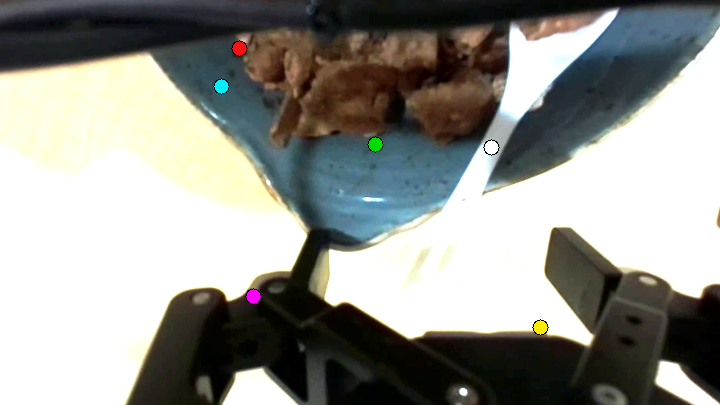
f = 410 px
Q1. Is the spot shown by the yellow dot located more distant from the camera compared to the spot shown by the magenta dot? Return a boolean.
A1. true

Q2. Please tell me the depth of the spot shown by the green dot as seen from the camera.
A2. 16.4 cm

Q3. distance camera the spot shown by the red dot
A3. 14.1 cm

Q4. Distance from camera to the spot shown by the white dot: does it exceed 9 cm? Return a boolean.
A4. true

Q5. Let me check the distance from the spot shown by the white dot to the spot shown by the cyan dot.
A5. 10.1 cm

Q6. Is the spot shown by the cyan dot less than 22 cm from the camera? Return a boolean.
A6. true

